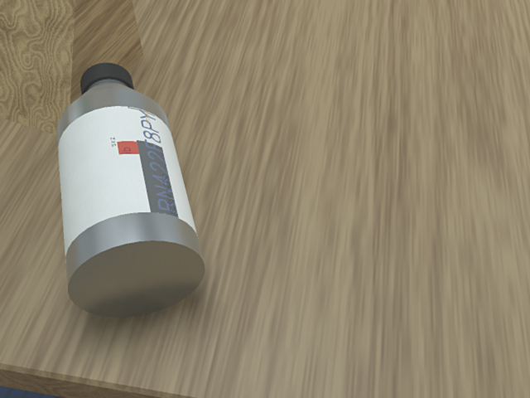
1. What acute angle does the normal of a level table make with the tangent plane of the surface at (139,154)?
65°
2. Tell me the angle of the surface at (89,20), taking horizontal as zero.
90°
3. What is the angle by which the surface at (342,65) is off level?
0°
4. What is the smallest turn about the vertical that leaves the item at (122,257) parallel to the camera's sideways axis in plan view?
74°
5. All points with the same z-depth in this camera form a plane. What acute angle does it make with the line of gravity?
51°
